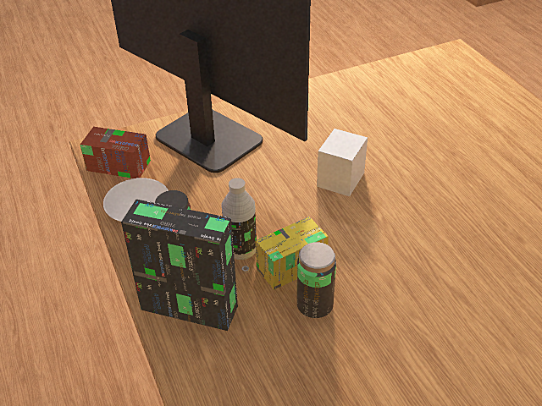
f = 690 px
Question: how far is it the spot at (252, 55) to the box located at (115, 152)
(in feet)
Answer: About 1.2 feet.

Question: What's the range from the camera to the box located at (115, 152)? (in feet)
Answer: It's about 4.9 feet away.

Question: Is the spot at (333, 168) more in the foreground than the spot at (141, 286)? Return a boolean.
Answer: False

Question: Is the separation between the spot at (252, 55) and the camera under 8 feet? Return a boolean.
Answer: True

Question: If I'm looking through this camera, how far away is the spot at (342, 125)? (in feet)
Answer: Close to 5.4 feet.

Question: How far is the spot at (107, 240) from me, looking through this camera? (in feet)
Answer: The camera is 4.5 feet from the spot at (107, 240).

